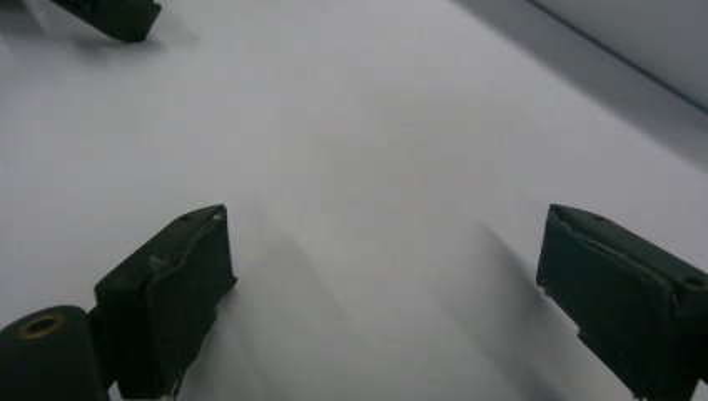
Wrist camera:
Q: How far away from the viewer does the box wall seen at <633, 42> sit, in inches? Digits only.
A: 5.5
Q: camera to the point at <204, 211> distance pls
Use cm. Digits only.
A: 8.6
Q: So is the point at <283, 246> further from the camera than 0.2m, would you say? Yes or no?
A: no
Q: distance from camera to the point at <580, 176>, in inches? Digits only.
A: 4.8
